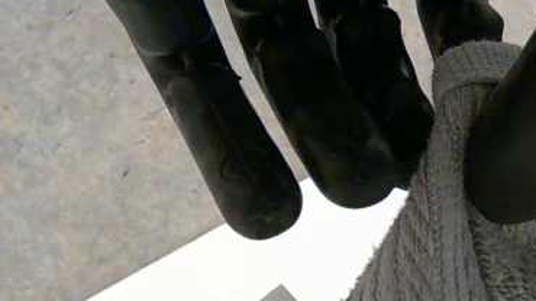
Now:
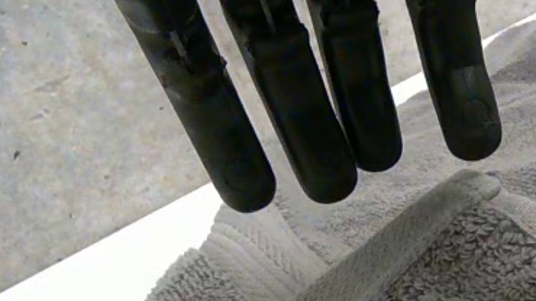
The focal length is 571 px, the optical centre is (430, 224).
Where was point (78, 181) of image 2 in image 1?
[172, 194]
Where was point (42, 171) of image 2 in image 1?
[144, 187]
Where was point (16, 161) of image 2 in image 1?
[125, 179]
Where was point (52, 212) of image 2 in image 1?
[152, 220]
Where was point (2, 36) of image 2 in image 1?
[115, 77]
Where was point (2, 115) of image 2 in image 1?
[114, 141]
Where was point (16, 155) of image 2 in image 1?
[125, 174]
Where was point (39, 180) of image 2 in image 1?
[142, 194]
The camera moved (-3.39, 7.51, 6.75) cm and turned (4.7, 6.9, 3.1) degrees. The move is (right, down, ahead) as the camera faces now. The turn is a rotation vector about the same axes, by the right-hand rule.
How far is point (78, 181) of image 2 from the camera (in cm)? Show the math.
In image 1: (172, 194)
Lens distortion: small
With the camera's turn undone = (172, 194) rotated by (-4.7, -6.9, -3.1) degrees = (84, 257)
Parallax in y = 257 − 181 = 76 px
Pixels from centre = 257 − 224 = 33 px
Depth = (focal length × move down − pixels from centre × move ahead) ÷ parallax = (571 × 7.51 − 33 × 6.75) ÷ 76 = (4288.21 − 222.75) ÷ 76 = 4065.46 ÷ 76 = 53.5 cm
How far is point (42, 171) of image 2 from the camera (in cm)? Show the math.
In image 1: (144, 187)
Lens distortion: small
With the camera's turn undone = (144, 187) rotated by (-4.7, -6.9, -3.1) degrees = (52, 252)
Parallax in y = 252 − 171 = 81 px
Pixels from centre = 252 − 224 = 28 px
Depth = (focal length × move down − pixels from centre × move ahead) ÷ parallax = (571 × 7.51 − 28 × 6.75) ÷ 81 = (4288.21 − 189) ÷ 81 = 4099.21 ÷ 81 = 50.6 cm
